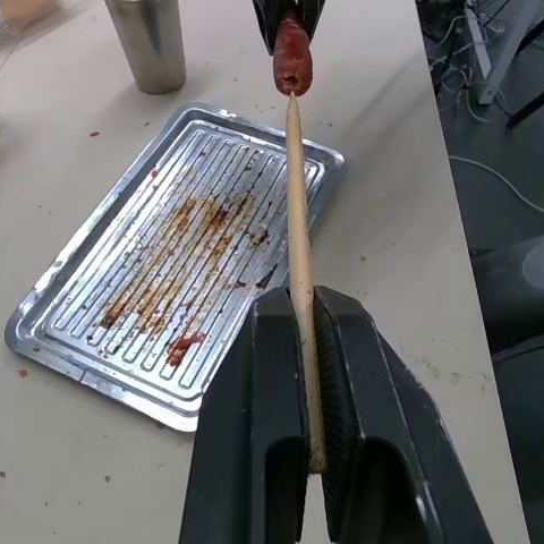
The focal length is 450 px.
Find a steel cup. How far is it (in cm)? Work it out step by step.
Position in the image: (146, 39)
Opposite edges: (123, 48), (182, 41)
Size in the image = √((182 - 123)² + (48 - 41)²) = 59 px
Physical size ≈ 4.8 cm
Distance from the camera = focal length × physical size / size in the image = 450 × 4.8 / 59 = 36.6 cm
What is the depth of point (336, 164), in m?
0.31
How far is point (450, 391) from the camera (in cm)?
22.0
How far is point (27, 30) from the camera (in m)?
0.44
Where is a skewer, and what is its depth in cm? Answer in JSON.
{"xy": [294, 193], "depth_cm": 12.4}
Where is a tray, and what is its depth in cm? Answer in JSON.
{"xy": [111, 353], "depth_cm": 24.3}
